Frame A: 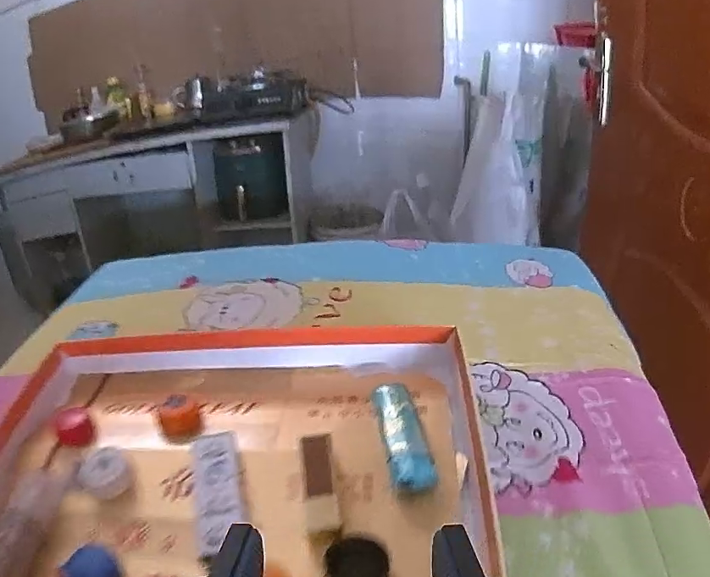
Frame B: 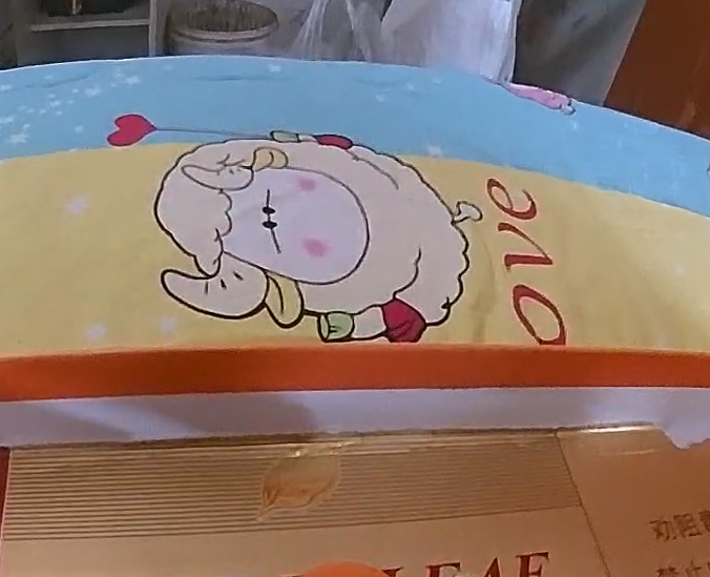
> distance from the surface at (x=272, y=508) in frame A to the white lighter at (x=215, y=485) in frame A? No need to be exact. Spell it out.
three centimetres
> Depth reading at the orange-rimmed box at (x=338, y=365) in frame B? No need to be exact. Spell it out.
fourteen centimetres
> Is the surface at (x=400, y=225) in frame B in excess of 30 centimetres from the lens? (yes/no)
no
